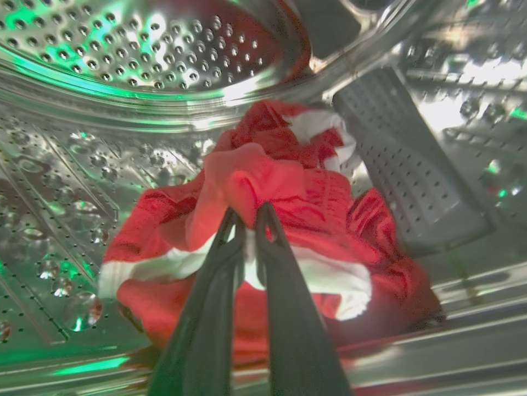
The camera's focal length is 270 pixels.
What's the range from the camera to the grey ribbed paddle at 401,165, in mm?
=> It's 231 millimetres away.
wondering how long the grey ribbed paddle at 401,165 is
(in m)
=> About 0.184 metres, I think.
